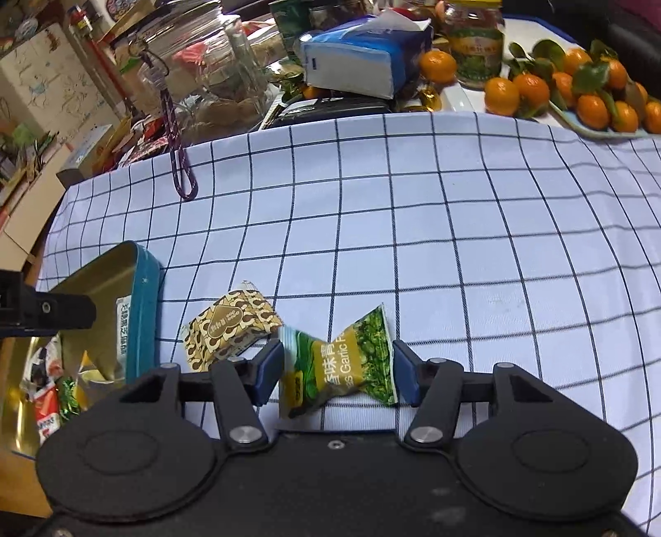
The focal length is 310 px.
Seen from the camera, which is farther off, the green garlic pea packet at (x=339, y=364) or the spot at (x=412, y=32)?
The spot at (x=412, y=32), I'd say.

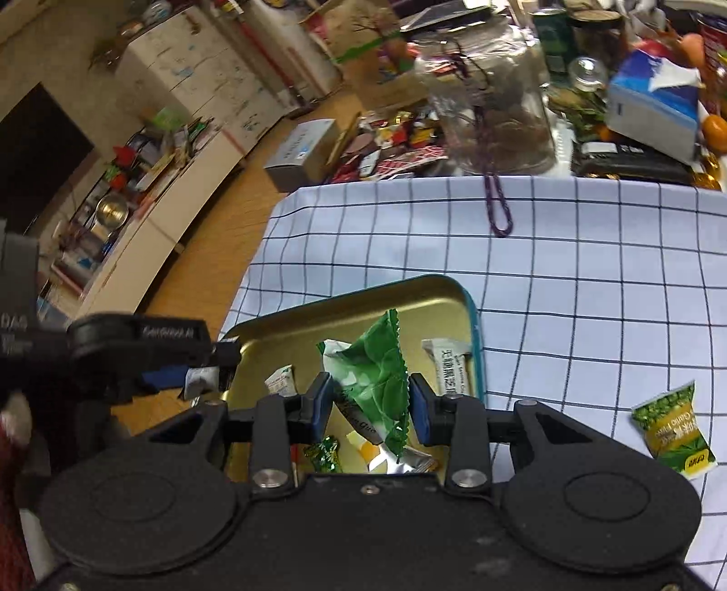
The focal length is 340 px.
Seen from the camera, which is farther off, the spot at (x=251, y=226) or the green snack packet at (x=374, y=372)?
The spot at (x=251, y=226), I'd say.

